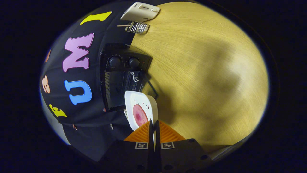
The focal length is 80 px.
pixel [145, 140] depth value (millimetres): 73
pixel [175, 139] depth value (millimetres): 72
3D dist pixel [145, 140] to pixel [175, 139] (millimetres): 38
